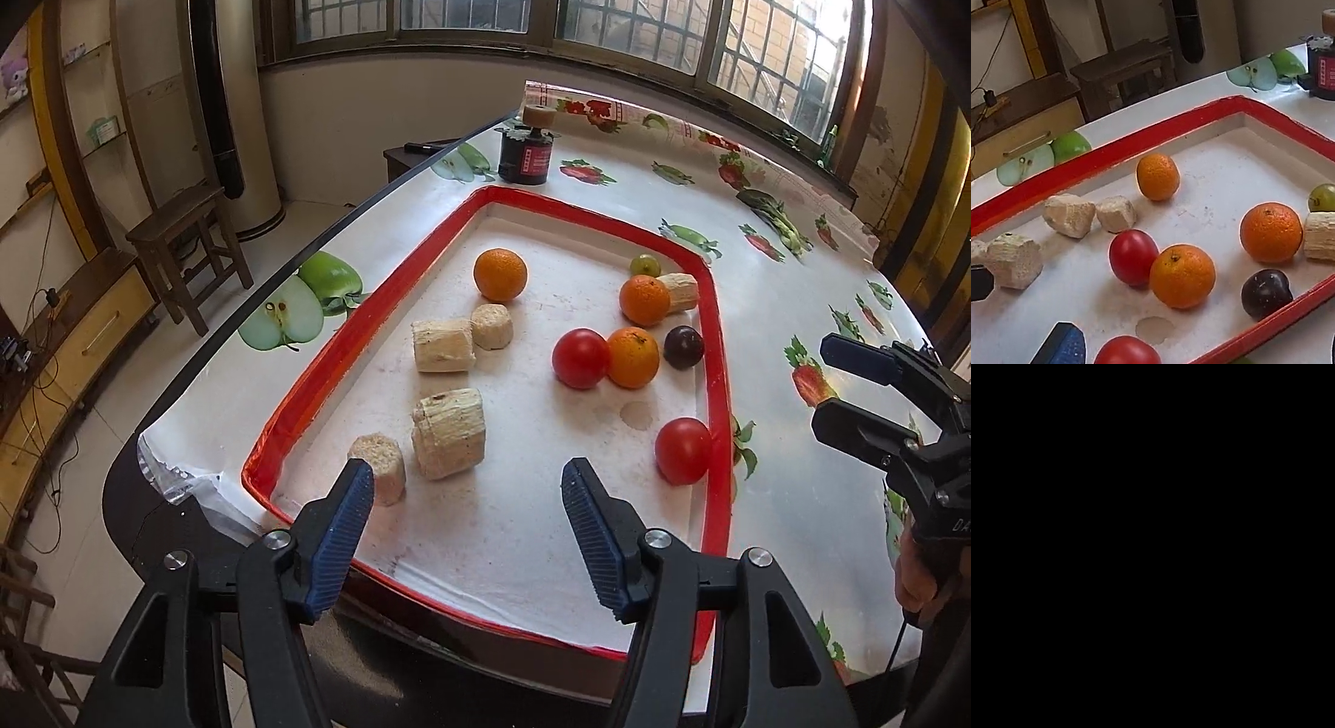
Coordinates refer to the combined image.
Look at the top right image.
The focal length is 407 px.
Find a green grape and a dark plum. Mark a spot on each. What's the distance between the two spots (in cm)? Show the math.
Green grape: at (1329, 198), depth ≈ 24.3 cm
Dark plum: at (1266, 293), depth ≈ 20.1 cm
Difference in the image plane ≈ 6.9 cm
Depth difference = 24.3 - 20.1 = 4.2 cm
Total distance = sqrt(difference in the image plane^2 + depth difference^2) = sqrt(6.9^2 + 4.2^2) = 8.1 cm
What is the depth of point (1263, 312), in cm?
20.2
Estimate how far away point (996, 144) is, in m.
1.589
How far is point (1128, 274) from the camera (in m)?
0.228
